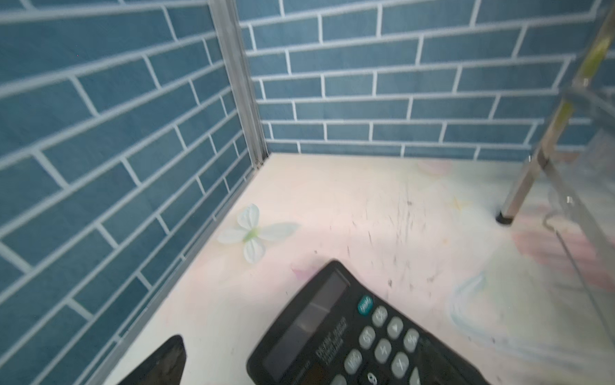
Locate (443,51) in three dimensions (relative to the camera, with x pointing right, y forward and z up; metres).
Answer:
(0.204, 0.376, 0.197)

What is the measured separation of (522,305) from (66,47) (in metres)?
0.495

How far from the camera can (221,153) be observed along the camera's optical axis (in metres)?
0.452

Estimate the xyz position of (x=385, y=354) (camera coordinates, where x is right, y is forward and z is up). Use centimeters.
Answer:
(6.2, 18.0, -12.0)

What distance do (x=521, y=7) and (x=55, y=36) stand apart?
52.8 centimetres

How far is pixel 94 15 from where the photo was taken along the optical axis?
0.248 metres

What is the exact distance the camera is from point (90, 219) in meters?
0.248

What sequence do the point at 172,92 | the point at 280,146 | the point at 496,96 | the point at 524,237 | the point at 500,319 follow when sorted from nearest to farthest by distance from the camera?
the point at 500,319, the point at 524,237, the point at 172,92, the point at 496,96, the point at 280,146

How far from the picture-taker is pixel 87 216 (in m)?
0.244

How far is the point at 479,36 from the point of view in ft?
1.166

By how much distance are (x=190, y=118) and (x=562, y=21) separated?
20.59 inches

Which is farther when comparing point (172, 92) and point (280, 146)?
point (280, 146)

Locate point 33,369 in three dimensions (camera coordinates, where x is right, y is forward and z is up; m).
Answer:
(-0.267, 0.203, -0.160)

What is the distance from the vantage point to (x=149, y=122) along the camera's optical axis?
0.309 m

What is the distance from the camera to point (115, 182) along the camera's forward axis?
27.1 cm

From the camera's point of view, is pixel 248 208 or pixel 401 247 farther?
pixel 248 208

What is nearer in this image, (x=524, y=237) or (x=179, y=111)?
(x=524, y=237)

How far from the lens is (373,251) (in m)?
0.287

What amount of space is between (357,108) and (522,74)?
9.33 inches

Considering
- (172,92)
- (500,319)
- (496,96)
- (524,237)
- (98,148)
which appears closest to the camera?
(500,319)

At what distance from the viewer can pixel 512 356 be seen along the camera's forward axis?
7.53 inches

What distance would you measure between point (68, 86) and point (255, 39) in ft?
0.996

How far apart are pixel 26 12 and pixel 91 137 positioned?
100 millimetres
